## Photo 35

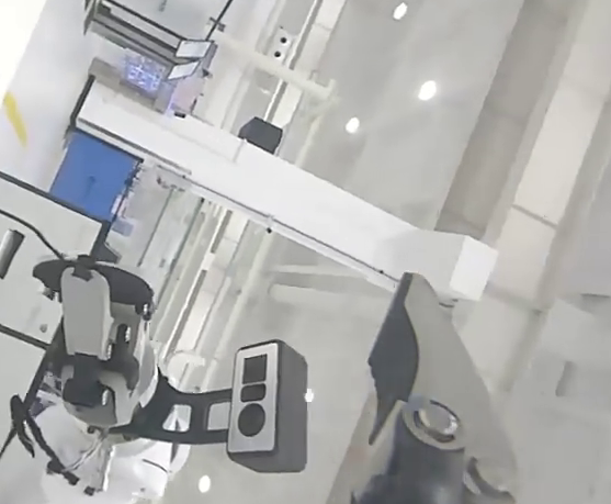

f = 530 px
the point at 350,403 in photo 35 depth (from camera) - 4.4 m.
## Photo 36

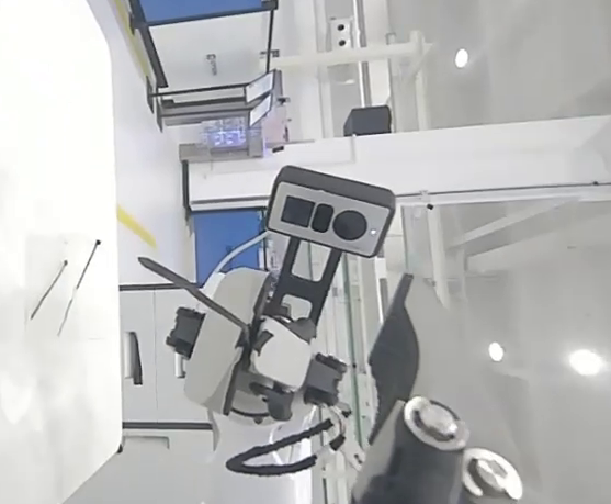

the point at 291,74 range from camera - 5.3 m.
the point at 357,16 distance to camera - 5.4 m.
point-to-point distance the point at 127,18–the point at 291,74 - 2.8 m.
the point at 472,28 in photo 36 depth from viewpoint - 4.9 m.
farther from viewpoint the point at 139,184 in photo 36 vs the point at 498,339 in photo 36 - The point at 498,339 in photo 36.
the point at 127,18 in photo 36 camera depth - 2.7 m.
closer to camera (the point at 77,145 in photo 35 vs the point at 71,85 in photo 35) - The point at 71,85 in photo 35.
